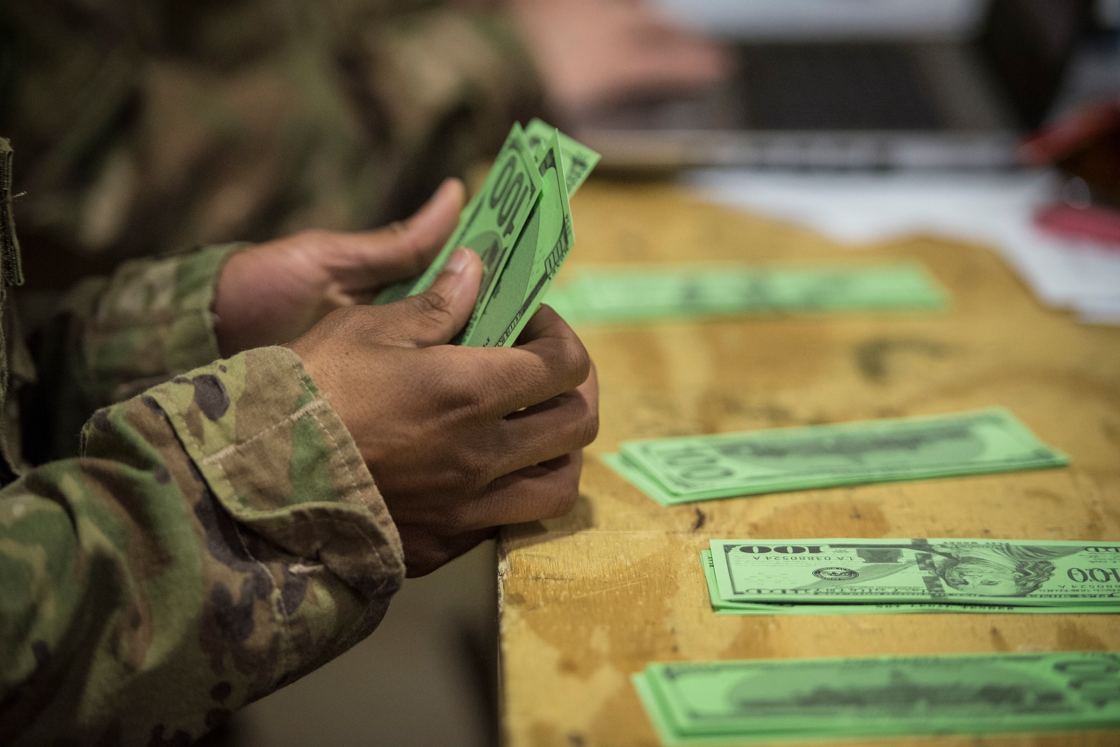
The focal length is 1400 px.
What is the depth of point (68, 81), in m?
0.75
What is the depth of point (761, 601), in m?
0.42
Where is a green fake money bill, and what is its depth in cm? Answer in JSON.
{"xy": [832, 454], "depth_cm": 49.8}
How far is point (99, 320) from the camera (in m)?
0.53
